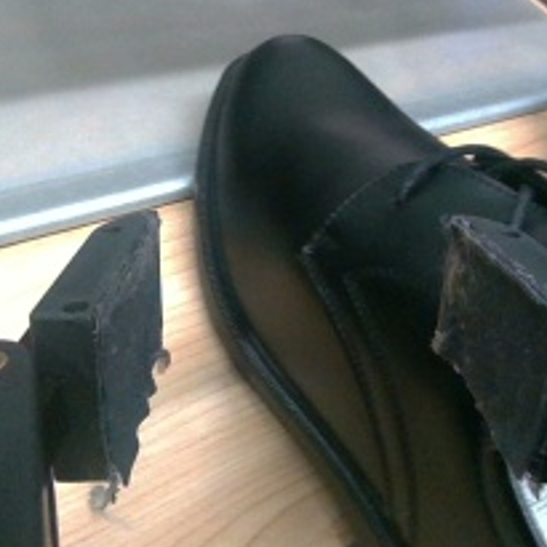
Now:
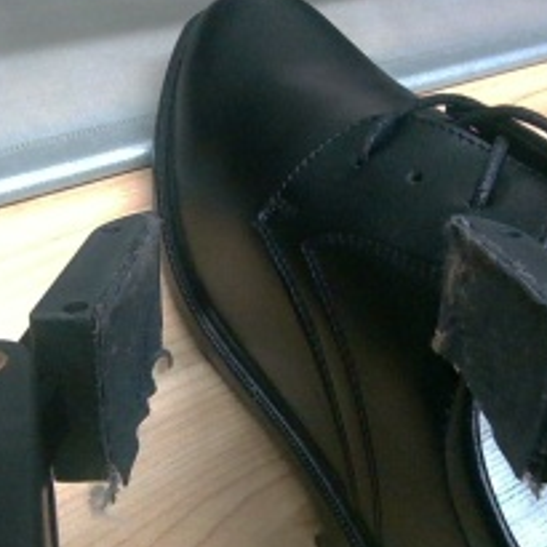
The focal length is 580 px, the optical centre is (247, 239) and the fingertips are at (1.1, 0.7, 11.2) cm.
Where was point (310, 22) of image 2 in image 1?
[342, 71]
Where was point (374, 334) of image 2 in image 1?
[411, 358]
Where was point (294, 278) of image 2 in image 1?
[338, 308]
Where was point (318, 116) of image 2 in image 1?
[356, 160]
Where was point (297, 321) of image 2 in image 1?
[340, 347]
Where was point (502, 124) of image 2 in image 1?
[526, 174]
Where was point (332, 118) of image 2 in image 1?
[369, 163]
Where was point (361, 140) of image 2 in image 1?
[399, 184]
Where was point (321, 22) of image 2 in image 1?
[352, 72]
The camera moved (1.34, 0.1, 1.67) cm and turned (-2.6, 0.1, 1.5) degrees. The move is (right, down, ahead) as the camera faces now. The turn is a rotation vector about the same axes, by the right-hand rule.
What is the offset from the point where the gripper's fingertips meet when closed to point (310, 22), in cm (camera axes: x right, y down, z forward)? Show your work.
In image 1: (342, 71)
Lens distortion: small
Without the rotation = (342, 71) rotated by (2.6, -0.1, -1.5) degrees = (337, 40)
Parallax in x = 337 − 310 = 27 px
Pixels from centre = 337 − 247 = 90 px
Depth = (focal length × move right − pixels from centre × move ahead) ÷ parallax = (580 × 1.34 − 90 × 1.67) ÷ 27 = (777.2 − 150.3) ÷ 27 = 626.9 ÷ 27 = 23.2 cm
Right of the camera = (x − centre x) × depth ÷ focal length = (310 − 247) × 23.2 ÷ 580 = 2.5 cm
Down from the camera = (y − centre y) × depth ÷ focal length = (22 − 239) × 23.2 ÷ 580 = -8.7 cm
From the fingertips = (right, down, depth) − fingertips = (2.5, -8.7, 23.2) − (1.1, 0.7, 11.2) = (1.4, -9.4, 12.0) cm
Between the fingers? no
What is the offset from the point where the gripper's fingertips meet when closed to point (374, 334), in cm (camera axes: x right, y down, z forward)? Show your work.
In image 1: (411, 358)
Lens distortion: small
Without the rotation = (411, 358) rotated by (2.6, -0.1, -1.5) degrees = (411, 326)
Parallax in x = 411 − 374 = 37 px
Pixels from centre = 411 − 247 = 164 px
Depth = (focal length × move right − pixels from centre × move ahead) ÷ parallax = (580 × 1.34 − 164 × 1.67) ÷ 37 = (777.2 − 273.88) ÷ 37 = 503.32 ÷ 37 = 13.6 cm
Right of the camera = (x − centre x) × depth ÷ focal length = (374 − 247) × 13.6 ÷ 580 = 3.0 cm
Down from the camera = (y − centre y) × depth ÷ focal length = (334 − 239) × 13.6 ÷ 580 = 2.2 cm
From the fingertips = (right, down, depth) − fingertips = (3.0, 2.2, 13.6) − (1.1, 0.7, 11.2) = (1.9, 1.5, 2.4) cm
Between the fingers? no
